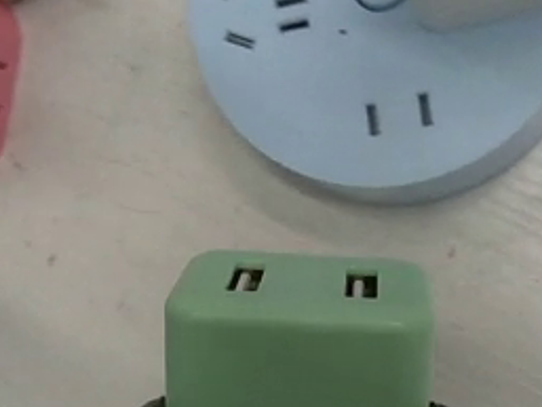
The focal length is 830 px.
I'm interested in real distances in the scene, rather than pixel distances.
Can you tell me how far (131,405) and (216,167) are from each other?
0.075 m

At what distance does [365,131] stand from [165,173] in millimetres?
72

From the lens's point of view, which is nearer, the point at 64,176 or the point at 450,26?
the point at 450,26

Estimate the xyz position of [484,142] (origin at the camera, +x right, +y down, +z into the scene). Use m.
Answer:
(0.049, -0.014, 0.193)

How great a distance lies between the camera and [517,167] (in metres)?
0.217

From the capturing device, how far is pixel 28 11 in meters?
0.271

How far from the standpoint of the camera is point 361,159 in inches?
7.93

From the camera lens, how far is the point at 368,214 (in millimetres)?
229

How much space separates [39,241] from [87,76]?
52 millimetres

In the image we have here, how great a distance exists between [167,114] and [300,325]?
0.478 ft

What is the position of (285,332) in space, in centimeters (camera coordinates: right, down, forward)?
(0.2, 1.8, 11.7)

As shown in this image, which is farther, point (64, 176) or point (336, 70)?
point (64, 176)

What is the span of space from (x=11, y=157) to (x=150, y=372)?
8.1cm

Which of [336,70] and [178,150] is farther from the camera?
[178,150]

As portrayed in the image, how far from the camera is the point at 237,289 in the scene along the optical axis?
0.409 feet

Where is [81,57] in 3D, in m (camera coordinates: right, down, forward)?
(-0.057, -0.043, 0.263)

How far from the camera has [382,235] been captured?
8.91 inches

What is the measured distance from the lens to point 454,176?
19.9cm

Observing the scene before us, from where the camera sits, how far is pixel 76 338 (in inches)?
9.94

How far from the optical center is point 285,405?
0.392 ft

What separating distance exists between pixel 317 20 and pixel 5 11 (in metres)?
0.108
